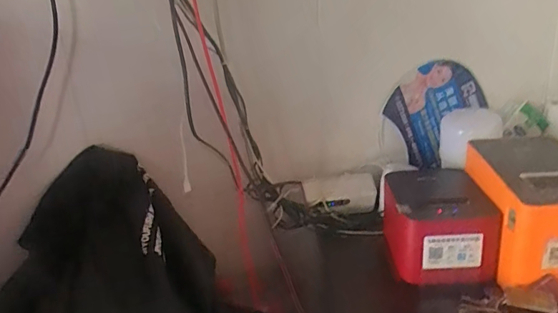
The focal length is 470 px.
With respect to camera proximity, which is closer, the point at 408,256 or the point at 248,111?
the point at 408,256

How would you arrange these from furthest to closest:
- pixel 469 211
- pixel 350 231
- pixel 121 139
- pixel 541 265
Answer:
pixel 121 139 > pixel 350 231 > pixel 469 211 > pixel 541 265

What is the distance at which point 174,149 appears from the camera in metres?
1.084

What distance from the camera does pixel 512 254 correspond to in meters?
0.554

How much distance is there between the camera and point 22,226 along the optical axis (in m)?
0.831

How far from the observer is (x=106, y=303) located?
0.679 metres

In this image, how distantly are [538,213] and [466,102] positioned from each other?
33.0cm

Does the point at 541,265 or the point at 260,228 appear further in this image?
the point at 260,228

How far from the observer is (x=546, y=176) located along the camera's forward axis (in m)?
0.567

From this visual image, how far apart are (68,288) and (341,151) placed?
1.562 feet

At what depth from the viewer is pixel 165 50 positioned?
1.809ft

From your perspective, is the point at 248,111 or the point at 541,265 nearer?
the point at 541,265

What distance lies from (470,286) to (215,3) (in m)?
0.530

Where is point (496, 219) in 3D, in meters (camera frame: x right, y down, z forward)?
(0.264, 0.077, 0.570)

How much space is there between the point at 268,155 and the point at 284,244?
161mm

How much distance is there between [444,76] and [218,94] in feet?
1.228

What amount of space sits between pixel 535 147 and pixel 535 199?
4.12 inches

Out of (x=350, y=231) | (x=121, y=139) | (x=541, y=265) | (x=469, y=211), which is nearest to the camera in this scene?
(x=541, y=265)

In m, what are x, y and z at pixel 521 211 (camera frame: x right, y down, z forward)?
(0.270, 0.062, 0.523)

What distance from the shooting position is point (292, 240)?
2.606 feet

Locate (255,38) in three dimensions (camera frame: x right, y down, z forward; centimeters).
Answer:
(-3.9, -19.6, 78.2)

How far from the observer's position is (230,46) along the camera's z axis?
2.517 ft

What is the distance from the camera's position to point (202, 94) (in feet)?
2.098
